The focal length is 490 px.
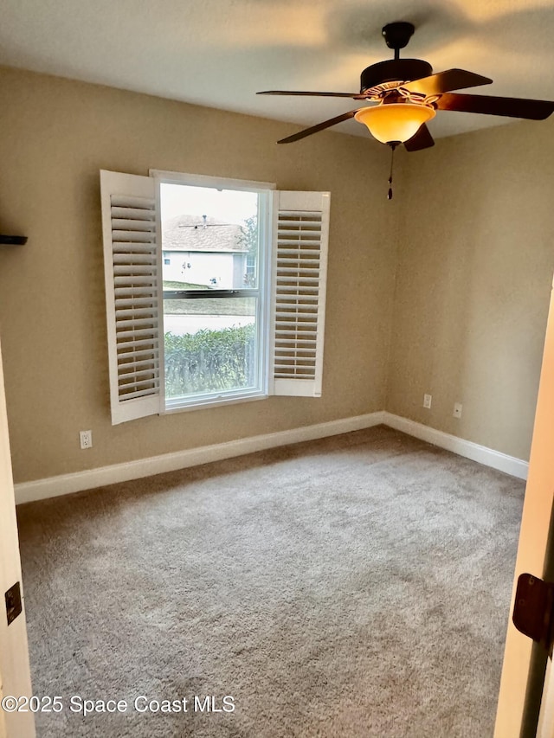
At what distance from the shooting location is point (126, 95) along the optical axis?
296 cm

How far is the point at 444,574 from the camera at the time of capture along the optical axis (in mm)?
2465

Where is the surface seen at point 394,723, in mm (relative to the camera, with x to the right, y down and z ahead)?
(399, 1209, 1668)

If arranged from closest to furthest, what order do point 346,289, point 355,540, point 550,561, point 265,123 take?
point 550,561, point 355,540, point 265,123, point 346,289

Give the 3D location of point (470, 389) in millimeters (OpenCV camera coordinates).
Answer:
(1535, 165, 3887)

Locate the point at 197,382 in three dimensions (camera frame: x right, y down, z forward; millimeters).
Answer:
(-600, 105, 3709)

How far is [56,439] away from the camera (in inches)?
122

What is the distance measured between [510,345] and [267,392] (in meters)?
1.84

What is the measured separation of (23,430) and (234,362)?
1550mm

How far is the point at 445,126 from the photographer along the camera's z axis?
11.6 ft

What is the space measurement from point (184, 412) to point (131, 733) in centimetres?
217

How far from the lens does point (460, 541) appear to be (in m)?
2.77

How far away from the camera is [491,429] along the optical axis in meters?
3.76

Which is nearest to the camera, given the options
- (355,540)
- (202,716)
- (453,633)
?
(202,716)

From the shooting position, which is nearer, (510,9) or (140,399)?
(510,9)

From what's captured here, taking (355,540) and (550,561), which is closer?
(550,561)

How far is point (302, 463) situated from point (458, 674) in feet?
6.61

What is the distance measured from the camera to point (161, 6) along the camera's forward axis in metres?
1.93

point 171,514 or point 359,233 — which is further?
point 359,233

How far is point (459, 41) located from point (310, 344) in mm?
2169

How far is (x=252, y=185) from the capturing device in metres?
3.53

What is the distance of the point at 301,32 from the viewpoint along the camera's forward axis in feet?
6.97

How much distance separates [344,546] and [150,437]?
1566 mm
